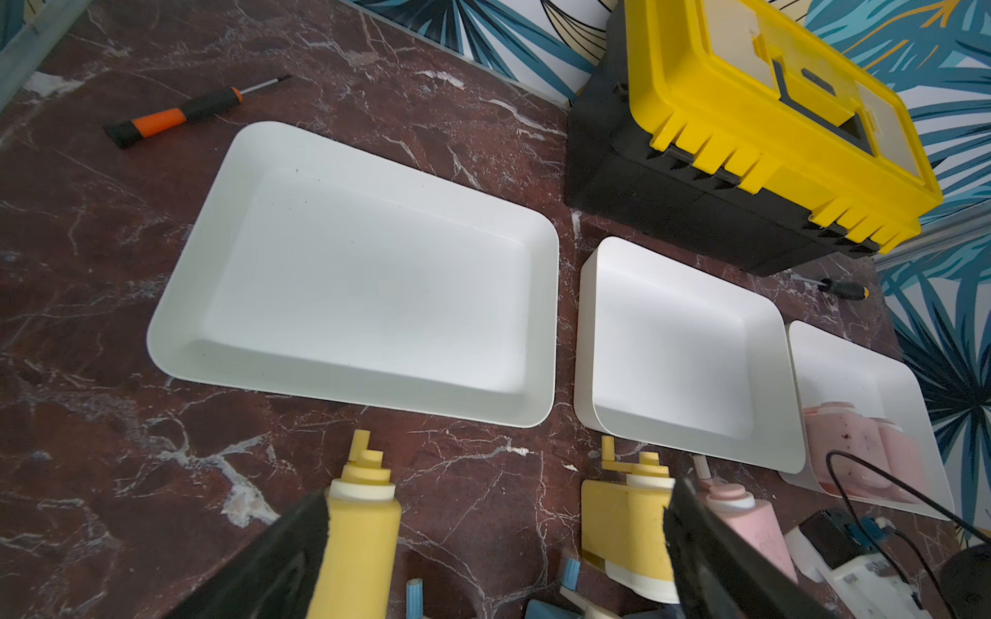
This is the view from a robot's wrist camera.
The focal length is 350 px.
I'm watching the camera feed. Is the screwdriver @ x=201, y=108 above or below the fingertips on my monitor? The screwdriver @ x=201, y=108 appears above the fingertips in the frame.
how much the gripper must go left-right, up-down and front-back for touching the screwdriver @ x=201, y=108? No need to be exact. The screwdriver @ x=201, y=108 is 236 millimeters to the left, 97 millimeters up and 255 millimeters forward.
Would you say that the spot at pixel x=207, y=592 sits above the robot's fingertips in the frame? No.
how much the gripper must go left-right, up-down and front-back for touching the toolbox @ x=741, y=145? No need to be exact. The toolbox is 204 millimeters to the right, 72 millimeters up and 250 millimeters forward.
